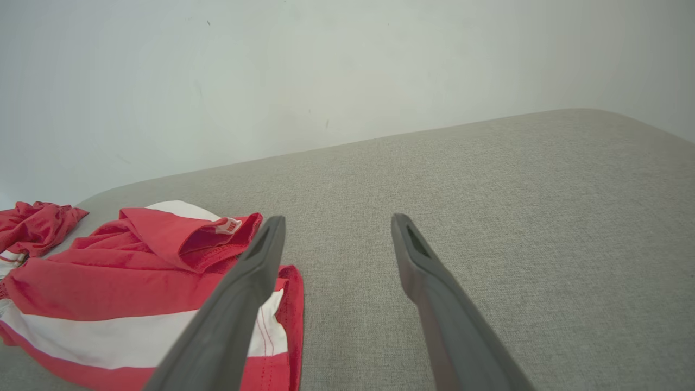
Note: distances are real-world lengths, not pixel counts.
Query: how far pixel 522,159 from pixel 593,343
A rough figure will do.
Result: 21 cm.
Query: Say the depth of pixel 593,343. A rough figure will do.
Result: 14 cm.
Query: Would you say pixel 378,197 or pixel 57,72 is farther from the camera?
Result: Pixel 57,72.
